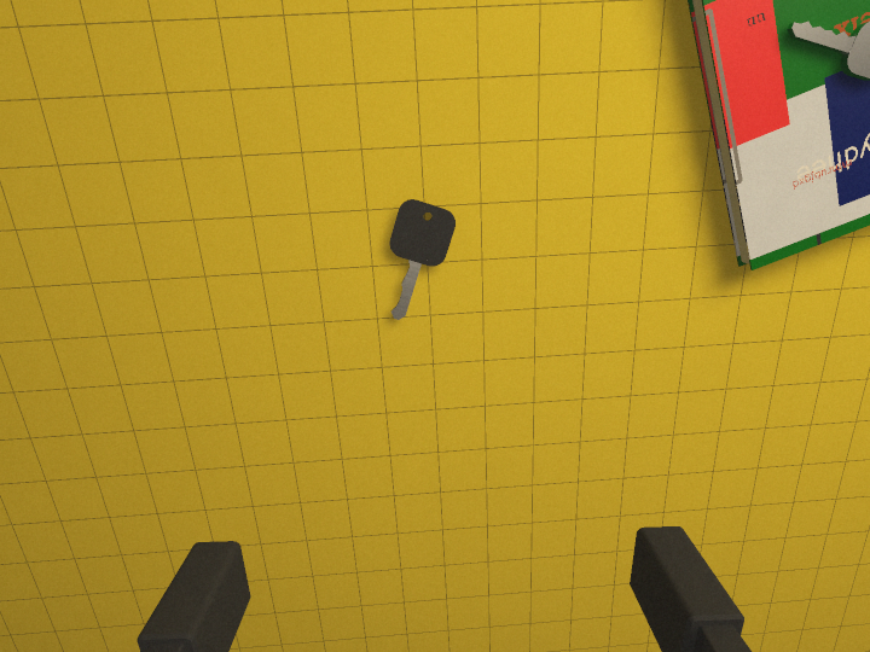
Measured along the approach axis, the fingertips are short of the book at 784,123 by 153 millimetres.
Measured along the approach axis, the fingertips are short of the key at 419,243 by 154 millimetres.
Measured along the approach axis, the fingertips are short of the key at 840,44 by 151 millimetres.
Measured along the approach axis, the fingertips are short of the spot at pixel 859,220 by 154 millimetres.
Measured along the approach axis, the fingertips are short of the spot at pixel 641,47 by 161 millimetres.
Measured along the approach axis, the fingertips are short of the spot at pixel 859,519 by 165 millimetres.
